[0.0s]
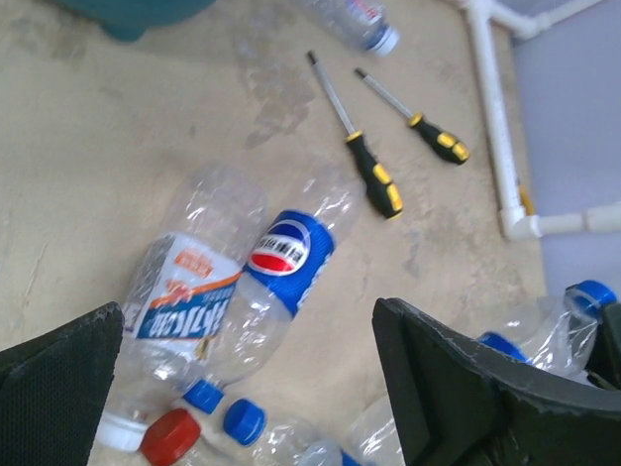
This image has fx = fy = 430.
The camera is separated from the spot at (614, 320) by 33.5 centimeters.
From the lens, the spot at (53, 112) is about 28.8 centimeters away.
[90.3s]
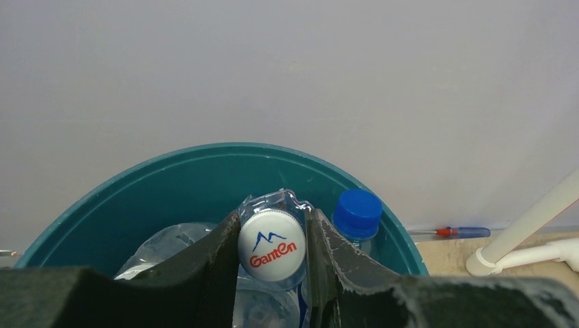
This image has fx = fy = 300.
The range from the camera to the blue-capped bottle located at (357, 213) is 19.4 centimeters.
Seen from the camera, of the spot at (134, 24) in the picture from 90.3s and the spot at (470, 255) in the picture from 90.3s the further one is the spot at (470, 255) in the picture from 90.3s.
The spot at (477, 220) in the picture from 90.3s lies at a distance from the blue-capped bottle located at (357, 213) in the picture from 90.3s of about 47.1 centimeters.
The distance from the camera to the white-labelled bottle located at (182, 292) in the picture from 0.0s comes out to 26.6 centimeters.
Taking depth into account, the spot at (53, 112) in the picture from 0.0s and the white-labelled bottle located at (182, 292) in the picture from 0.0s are 16.1 centimeters apart.
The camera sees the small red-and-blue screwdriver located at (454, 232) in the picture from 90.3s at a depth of 53.7 centimeters.
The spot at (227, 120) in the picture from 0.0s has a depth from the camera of 38.2 centimeters.
